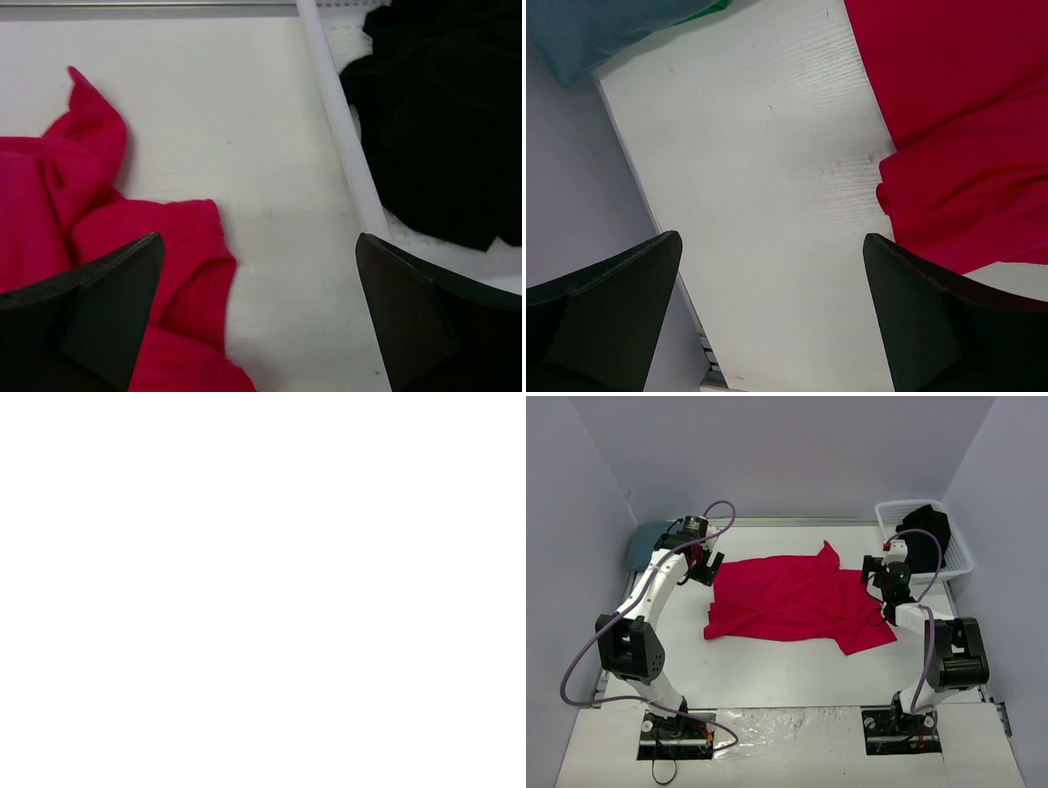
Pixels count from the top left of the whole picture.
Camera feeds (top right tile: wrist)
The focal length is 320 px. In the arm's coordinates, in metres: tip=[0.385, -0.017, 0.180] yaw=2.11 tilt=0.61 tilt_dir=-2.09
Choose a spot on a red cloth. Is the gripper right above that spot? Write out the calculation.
Red cloth: pixel (968, 122)
Going straight down, the gripper lands at: (836, 160)
Offset right in the picture: about 0.099 m
Offset up in the picture: about 0.041 m
Picture right, in the arm's axes = (cos(yaw), sin(yaw)) = (cos(2.11), sin(2.11)) = (-0.513, 0.858)
Picture up, in the arm's axes = (-sin(yaw), cos(yaw)) = (-0.858, -0.513)
Move = offset right * picture right + offset up * picture up = 0.099 * (-0.513, 0.858) + 0.041 * (-0.858, -0.513) = (-0.086, 0.064) m
Goal = tip + move = (0.385, -0.017) + (-0.086, 0.064) = (0.299, 0.047) m
Distance to move = sqrt((-0.086)^2 + 0.064^2) = 0.107 m
Lined up (within 0.02 m)? 0.107 >= 0.02, so no
